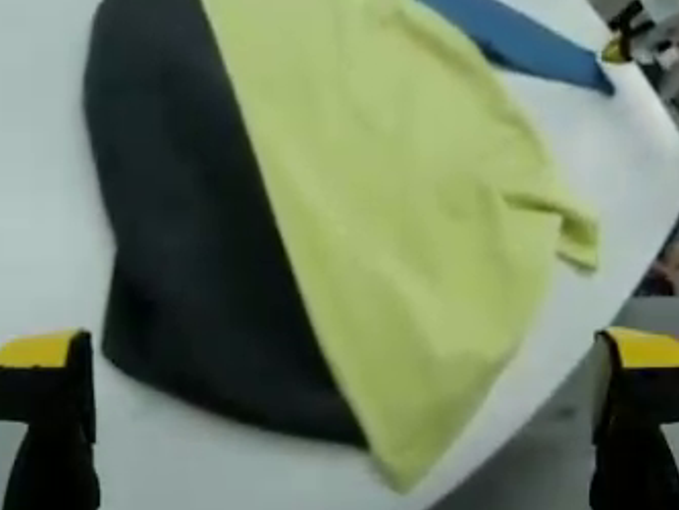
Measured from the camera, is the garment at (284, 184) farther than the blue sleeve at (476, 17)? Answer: no
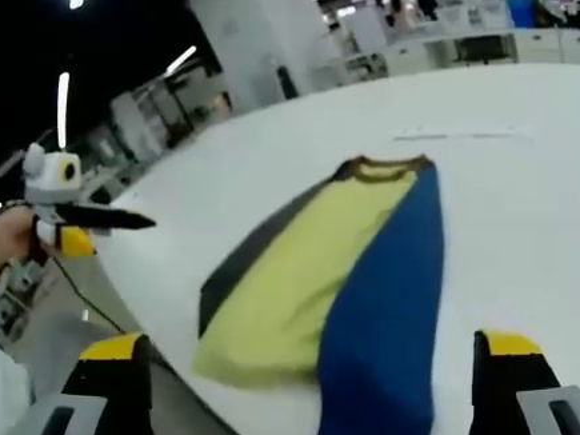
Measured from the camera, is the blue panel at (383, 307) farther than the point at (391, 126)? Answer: no
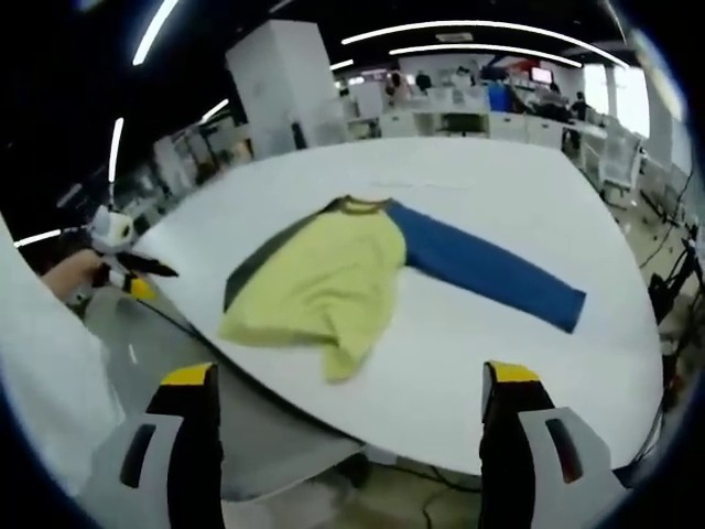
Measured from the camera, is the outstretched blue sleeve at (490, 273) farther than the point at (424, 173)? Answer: no
